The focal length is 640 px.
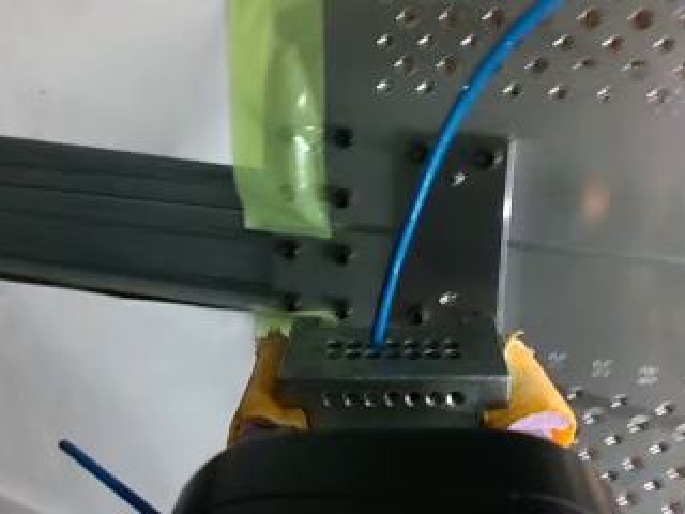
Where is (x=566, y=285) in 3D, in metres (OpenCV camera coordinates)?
(0.104, 0.013, 0.294)

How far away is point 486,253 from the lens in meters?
0.30

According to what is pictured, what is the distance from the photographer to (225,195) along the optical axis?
0.36m

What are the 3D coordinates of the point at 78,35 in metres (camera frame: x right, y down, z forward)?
(-0.144, -0.121, 0.368)

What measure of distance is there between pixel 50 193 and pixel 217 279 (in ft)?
0.40

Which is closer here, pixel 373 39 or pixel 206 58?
pixel 373 39

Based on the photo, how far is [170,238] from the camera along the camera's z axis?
378 mm

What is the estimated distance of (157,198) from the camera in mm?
375

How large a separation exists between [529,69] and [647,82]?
49 mm

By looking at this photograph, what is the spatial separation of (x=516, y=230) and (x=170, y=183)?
19.4 cm

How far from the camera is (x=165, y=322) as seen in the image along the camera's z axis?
1.272 ft

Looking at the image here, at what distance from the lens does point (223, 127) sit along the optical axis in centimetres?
34.0

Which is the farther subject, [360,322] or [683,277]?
[360,322]

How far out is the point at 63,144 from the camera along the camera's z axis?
1.280ft

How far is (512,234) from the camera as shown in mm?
298

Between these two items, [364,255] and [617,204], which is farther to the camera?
[364,255]

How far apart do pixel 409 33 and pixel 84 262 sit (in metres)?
0.24
